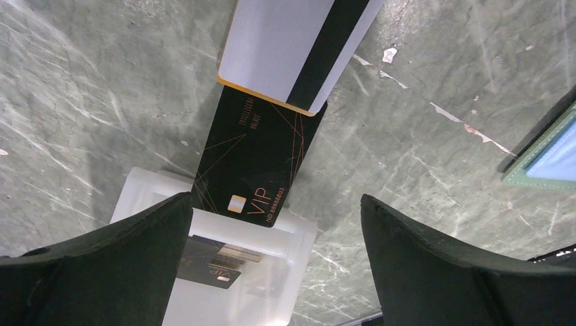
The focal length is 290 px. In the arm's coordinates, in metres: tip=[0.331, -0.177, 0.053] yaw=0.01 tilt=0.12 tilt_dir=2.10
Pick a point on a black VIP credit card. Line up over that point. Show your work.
Black VIP credit card: at (261, 135)
Spot straight below the gripper: (279, 164)
Gap right in the picture ≈ -0.010 m
Gap up in the picture ≈ 0.016 m
Picture right, in the arm's axes = (cos(yaw), sin(yaw)) = (cos(0.01), sin(0.01)) = (1.000, 0.010)
Picture up, in the arm's axes = (-sin(yaw), cos(yaw)) = (-0.010, 1.000)
Move = gap right * picture right + gap up * picture up = -0.010 * (1.000, 0.010) + 0.016 * (-0.010, 1.000) = (-0.010, 0.016) m
New position = tip + move = (0.331, -0.177) + (-0.010, 0.016) = (0.321, -0.161) m
Length of the move = sqrt((-0.010)^2 + 0.016^2) = 0.019 m
Already lined up (within 0.02 m)? 0.019 < 0.02, so yes
